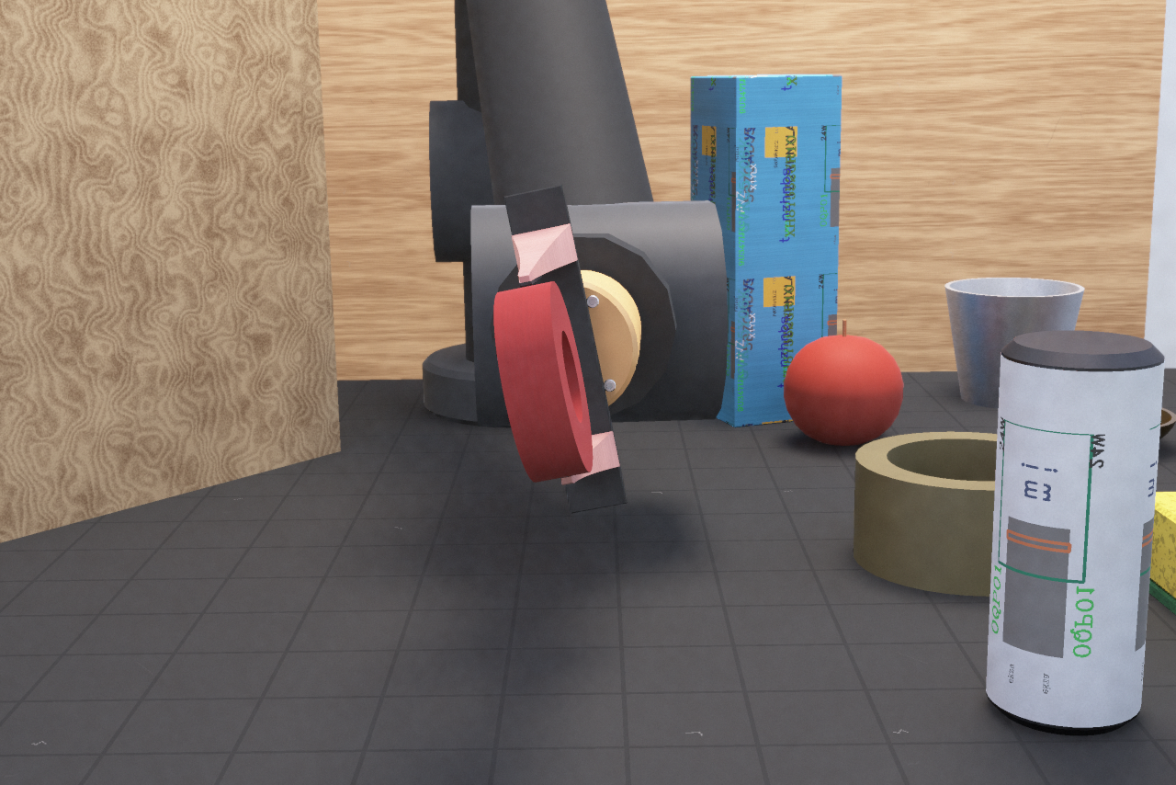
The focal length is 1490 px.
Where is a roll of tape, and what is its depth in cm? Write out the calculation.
Location: (542, 381)
Endpoints: (523, 288), (561, 477)
Apparent size = sqrt((561 - 523)^2 + (477 - 288)^2) = 193 px
True size: about 6.4 cm
Depth = focal length * true size / apparent size = 1490 * 6.4 / 193 = 49.4 cm
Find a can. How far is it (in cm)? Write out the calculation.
Location: (1073, 529)
Endpoints: (1064, 735), (1084, 331)
Apparent size = sqrt((1084 - 1064)^2 + (735 - 331)^2) = 404 px
True size: about 13.9 cm
Depth = focal length * true size / apparent size = 1490 * 13.9 / 404 = 51.3 cm
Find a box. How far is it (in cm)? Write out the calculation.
Location: (770, 222)
Endpoints: (766, 75), (766, 424)
Apparent size = 424 - 75 = 349 px
True size: about 22.0 cm
Depth = focal length * true size / apparent size = 1490 * 22.0 / 349 = 93.9 cm
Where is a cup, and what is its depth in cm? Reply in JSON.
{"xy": [1000, 324], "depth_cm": 97.5}
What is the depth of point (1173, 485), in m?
0.812
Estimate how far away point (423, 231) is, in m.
1.382
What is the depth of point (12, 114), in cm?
72.2
